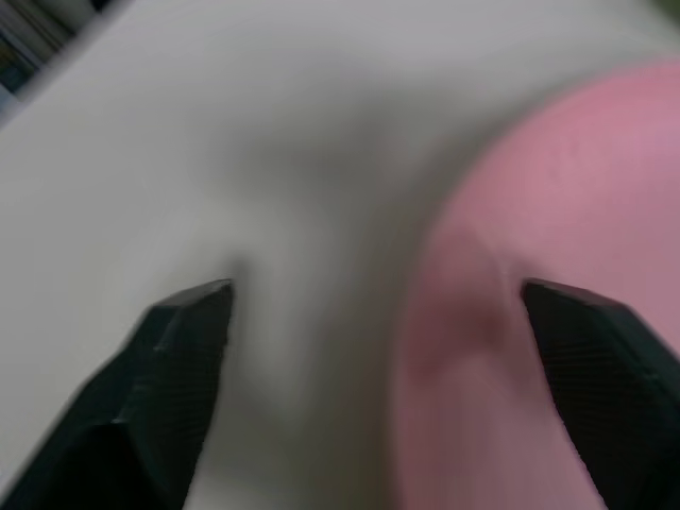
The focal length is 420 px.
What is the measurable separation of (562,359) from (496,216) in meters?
0.043

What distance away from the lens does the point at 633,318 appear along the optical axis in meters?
0.072

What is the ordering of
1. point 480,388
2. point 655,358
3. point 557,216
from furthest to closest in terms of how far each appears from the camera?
point 557,216 > point 480,388 > point 655,358

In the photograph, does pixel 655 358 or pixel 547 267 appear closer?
pixel 655 358

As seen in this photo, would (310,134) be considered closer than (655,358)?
No

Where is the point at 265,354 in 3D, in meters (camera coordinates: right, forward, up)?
(-0.019, 0.105, -0.024)

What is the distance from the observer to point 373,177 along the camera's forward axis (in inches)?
4.93

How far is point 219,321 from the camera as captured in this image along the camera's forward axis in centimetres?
8.8

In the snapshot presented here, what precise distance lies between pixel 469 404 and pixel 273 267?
60 mm

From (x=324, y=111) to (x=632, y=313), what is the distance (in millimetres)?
103

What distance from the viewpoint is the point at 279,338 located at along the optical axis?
0.107 meters

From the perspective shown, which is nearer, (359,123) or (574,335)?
(574,335)

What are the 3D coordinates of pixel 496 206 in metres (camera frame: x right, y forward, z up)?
(0.042, 0.113, 0.014)

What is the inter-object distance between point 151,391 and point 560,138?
11.9 centimetres

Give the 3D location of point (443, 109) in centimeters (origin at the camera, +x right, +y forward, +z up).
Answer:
(3.3, 13.4, 4.7)

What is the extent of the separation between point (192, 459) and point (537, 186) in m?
0.107

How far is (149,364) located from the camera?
6.3 centimetres

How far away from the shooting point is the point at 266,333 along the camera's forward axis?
0.107 m

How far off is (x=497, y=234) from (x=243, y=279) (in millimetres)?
69

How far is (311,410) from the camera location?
0.321ft

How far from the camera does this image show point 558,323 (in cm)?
8.5

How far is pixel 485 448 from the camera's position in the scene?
0.083 m

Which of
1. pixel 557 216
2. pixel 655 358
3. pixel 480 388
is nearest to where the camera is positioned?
pixel 655 358
